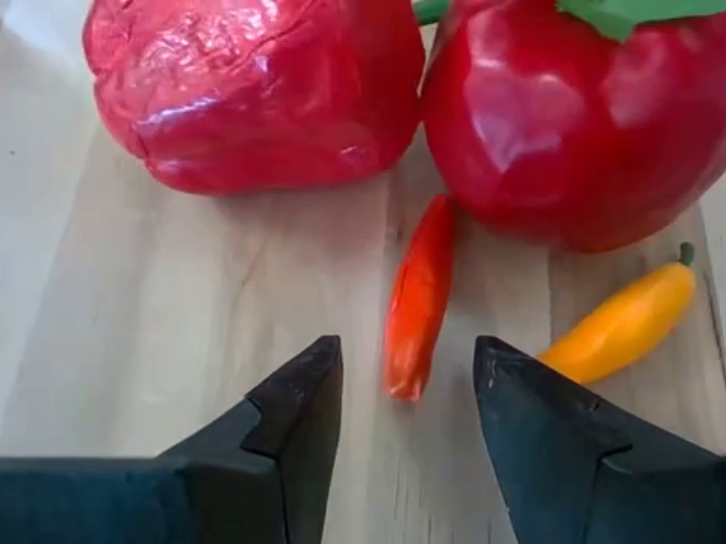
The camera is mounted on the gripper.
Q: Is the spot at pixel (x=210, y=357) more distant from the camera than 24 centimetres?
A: Nope
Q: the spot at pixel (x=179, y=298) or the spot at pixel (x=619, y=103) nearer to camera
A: The spot at pixel (x=619, y=103)
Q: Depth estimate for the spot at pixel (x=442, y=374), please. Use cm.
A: 11.9 centimetres
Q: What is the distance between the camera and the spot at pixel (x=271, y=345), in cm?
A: 12.3 centimetres
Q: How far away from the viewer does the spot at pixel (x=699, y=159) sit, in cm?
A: 8.3 centimetres
